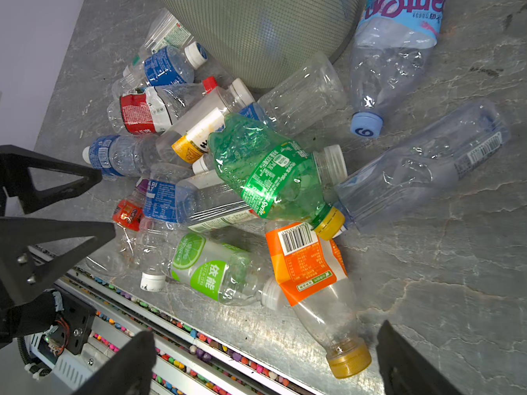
<question>Poking the blue-capped bottle at (401, 18) so it drifts away from the crushed green bottle at (263, 163): left or right side, as the camera sees it?
[a] left
[b] right</question>
<answer>a</answer>
<question>Going from the top of the image toward the bottom, which do you get to later: the blue-capped bottle at (401, 18) or the crushed green bottle at (263, 163)?
[a] the blue-capped bottle
[b] the crushed green bottle</question>
<answer>b</answer>
<question>If this photo were rotated a quarter turn counterclockwise, would the crushed green bottle at (263, 163) end up below or above the blue-capped bottle at (401, 18)?
[a] above
[b] below</question>
<answer>b</answer>
